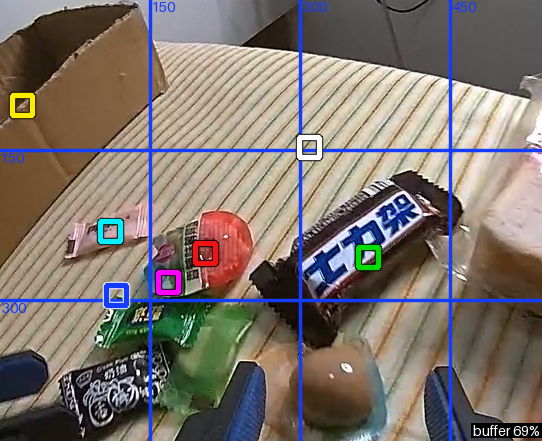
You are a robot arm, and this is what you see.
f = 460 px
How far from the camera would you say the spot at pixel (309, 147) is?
222 millimetres.
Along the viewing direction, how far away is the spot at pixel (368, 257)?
Close to 151 millimetres.
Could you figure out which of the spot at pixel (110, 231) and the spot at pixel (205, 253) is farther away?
Looks like the spot at pixel (110, 231).
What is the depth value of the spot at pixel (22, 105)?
Its depth is about 208 millimetres.
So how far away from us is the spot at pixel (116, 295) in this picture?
Maybe 192 millimetres.
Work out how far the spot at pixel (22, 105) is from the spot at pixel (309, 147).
Approximately 152 millimetres.
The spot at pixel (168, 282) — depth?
Depth: 171 millimetres.
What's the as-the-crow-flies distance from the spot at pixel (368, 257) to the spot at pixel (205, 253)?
62 millimetres
